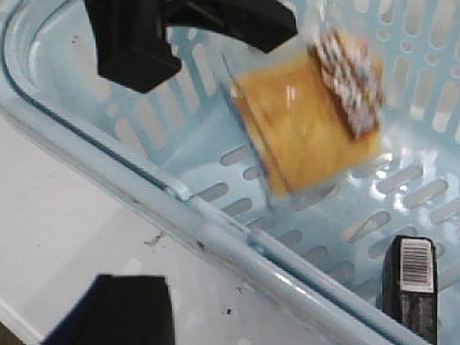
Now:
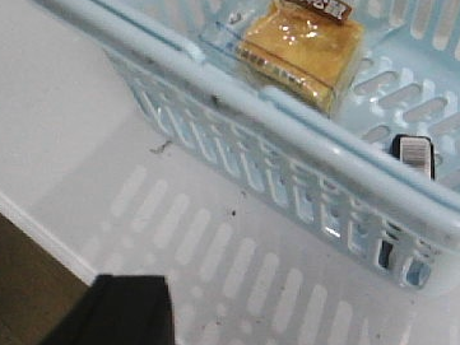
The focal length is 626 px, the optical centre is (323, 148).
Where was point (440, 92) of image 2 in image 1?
[441, 174]
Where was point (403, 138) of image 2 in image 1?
[403, 239]
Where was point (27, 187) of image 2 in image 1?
[17, 286]
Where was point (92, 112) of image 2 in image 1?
[85, 202]
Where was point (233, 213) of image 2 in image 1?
[229, 311]
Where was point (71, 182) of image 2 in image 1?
[62, 279]
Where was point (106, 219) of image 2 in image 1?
hidden
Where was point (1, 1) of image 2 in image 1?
out of view
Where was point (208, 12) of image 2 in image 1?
[203, 96]
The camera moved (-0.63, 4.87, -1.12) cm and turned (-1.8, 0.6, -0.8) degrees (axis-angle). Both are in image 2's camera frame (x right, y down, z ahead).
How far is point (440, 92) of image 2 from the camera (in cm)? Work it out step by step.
Same point in image 1: (441, 174)
Lens distortion: small
With the camera's turn undone = (441, 174) rotated by (1.8, -0.6, 0.8) degrees = (434, 156)
Shift in y = 156 - 92 = 64 px
Pixels from centre = 156 - 148 = 8 px
Depth = (focal length × move down - pixels from centre × move ahead) / shift = (626 × 4.87 - 8 × (-1.12)) / 64 = (3048.62 - (-8.96)) / 64 = 3057.58 / 64 = 47.8 cm
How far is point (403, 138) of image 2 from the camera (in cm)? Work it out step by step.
Same point in image 1: (403, 239)
Lens distortion: small
With the camera's turn undone = (403, 239) rotated by (1.8, -0.6, 0.8) degrees = (395, 220)
Shift in y = 220 - 138 = 82 px
Pixels from centre = 220 - 148 = 72 px
Depth = (focal length × move down - pixels from centre × move ahead) / shift = (626 × 4.87 - 72 × (-1.12)) / 82 = (3048.62 - (-80.64)) / 82 = 3129.26 / 82 = 38.2 cm
